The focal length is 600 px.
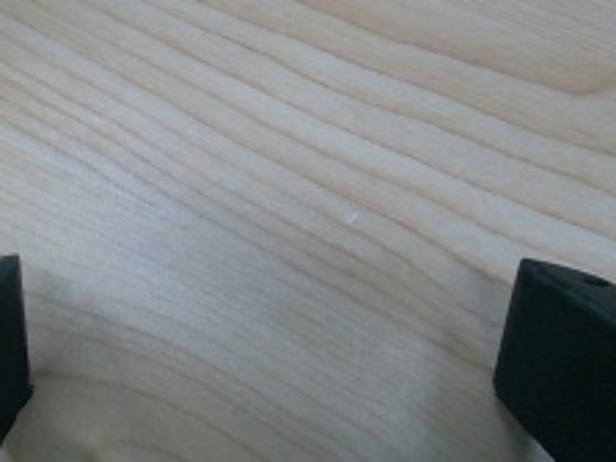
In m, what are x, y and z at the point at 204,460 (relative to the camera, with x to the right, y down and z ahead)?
(-0.016, 0.037, 0.092)

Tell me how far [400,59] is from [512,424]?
8.3cm

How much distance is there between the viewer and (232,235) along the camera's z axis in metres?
0.11

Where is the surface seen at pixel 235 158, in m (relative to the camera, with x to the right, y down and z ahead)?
(-0.015, -0.015, 0.123)

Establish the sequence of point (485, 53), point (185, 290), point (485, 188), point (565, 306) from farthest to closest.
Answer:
point (485, 53), point (485, 188), point (185, 290), point (565, 306)

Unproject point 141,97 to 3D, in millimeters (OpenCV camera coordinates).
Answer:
(-37, -29, 129)

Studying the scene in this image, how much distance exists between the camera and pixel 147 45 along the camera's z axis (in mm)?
137

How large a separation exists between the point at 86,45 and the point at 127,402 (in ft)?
0.28

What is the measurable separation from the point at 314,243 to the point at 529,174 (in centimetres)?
4.8

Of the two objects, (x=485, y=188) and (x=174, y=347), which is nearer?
(x=174, y=347)

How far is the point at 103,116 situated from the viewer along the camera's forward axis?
12.5 centimetres

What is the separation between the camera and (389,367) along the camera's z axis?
0.10 m

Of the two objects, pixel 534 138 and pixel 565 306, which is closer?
pixel 565 306

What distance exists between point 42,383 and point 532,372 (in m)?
0.07

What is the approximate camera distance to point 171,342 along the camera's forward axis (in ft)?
0.33

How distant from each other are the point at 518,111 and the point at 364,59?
1.38 inches

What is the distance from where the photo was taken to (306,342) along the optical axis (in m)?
0.10

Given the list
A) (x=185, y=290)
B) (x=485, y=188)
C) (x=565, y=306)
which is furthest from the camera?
(x=485, y=188)

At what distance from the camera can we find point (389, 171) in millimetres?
127

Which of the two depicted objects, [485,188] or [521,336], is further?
[485,188]

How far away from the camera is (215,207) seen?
0.12 meters

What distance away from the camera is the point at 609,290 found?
85mm
